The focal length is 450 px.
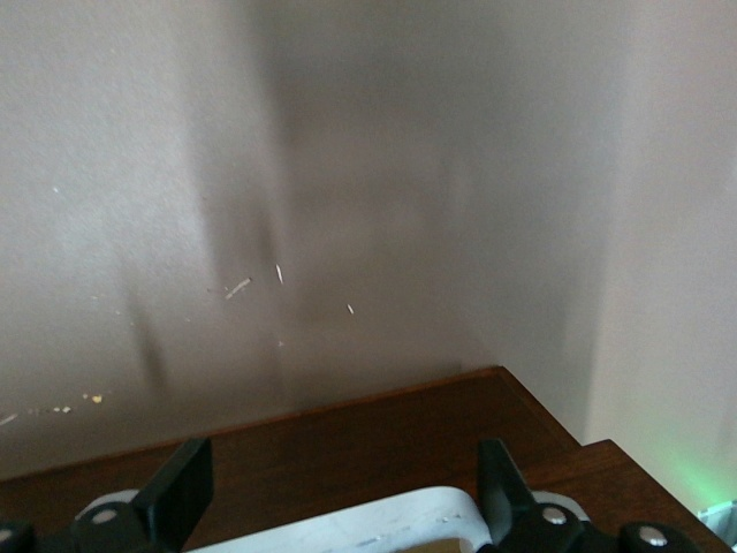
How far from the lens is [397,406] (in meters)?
0.274

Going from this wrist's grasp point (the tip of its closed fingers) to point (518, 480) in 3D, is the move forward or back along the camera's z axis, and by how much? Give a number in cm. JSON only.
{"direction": "back", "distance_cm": 4.5}

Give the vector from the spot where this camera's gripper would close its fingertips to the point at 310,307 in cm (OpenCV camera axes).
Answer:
(-2.6, -4.7, 9.7)

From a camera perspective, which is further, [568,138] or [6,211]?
[568,138]

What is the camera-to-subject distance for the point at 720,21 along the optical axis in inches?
10.37

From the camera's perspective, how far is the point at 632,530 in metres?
0.097

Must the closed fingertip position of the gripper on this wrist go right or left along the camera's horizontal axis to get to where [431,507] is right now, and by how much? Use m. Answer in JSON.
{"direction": "right", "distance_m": 0.028}

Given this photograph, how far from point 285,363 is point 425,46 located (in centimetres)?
19.2

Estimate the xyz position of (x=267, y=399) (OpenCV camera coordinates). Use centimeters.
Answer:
(-6.4, 7.3, 27.5)

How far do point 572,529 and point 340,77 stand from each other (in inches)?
8.24

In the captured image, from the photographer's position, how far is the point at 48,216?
8.34 inches

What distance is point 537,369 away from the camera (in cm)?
32.2

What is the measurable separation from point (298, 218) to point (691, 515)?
0.737 ft

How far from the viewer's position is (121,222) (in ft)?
0.724

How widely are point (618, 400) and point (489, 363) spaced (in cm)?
12.9

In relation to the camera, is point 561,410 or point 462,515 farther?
point 561,410

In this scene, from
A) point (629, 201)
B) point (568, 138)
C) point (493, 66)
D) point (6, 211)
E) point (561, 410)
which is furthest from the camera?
point (561, 410)

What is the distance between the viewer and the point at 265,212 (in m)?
0.236

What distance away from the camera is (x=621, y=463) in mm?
214

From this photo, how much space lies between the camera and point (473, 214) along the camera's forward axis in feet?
0.875

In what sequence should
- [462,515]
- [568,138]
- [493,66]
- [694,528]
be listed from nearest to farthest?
1. [462,515]
2. [694,528]
3. [493,66]
4. [568,138]

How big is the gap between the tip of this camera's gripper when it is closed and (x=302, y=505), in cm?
6.4

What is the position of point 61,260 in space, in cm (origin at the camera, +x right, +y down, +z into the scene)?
(-15.4, -1.0, 22.0)

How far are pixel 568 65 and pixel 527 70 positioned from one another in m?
0.025

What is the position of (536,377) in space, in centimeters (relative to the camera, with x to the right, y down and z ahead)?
(12.0, 7.0, 32.4)

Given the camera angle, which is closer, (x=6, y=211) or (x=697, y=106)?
(x=6, y=211)
